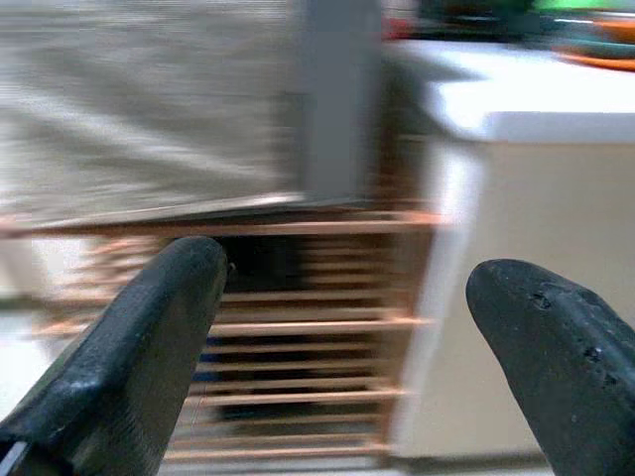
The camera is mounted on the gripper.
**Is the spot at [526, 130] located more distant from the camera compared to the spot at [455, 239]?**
nope

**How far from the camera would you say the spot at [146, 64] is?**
38.8 cm, roughly.

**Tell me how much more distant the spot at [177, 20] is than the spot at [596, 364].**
By about 31.2 cm.

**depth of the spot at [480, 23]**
About 89.0 cm from the camera.

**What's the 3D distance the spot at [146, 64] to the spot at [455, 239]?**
Around 39.9 cm, point to point.

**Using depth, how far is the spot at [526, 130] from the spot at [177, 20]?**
About 37.1 cm.

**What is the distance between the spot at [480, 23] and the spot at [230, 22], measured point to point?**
Best guess: 72.9 cm.

